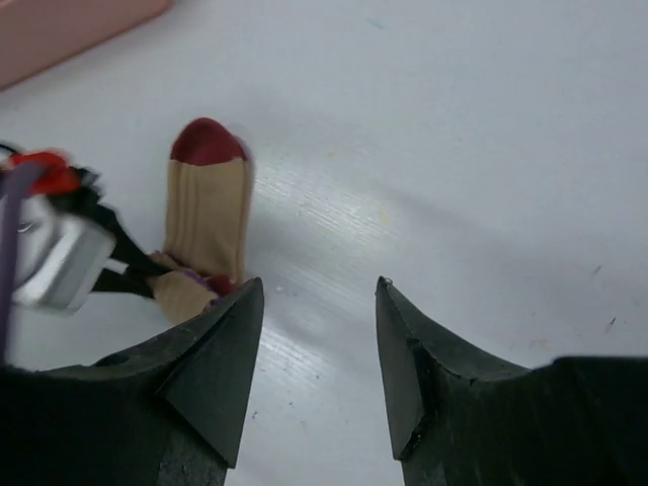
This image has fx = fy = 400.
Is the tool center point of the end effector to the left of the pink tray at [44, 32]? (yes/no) no
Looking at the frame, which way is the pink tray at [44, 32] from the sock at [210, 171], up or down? up
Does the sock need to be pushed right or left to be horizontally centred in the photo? right
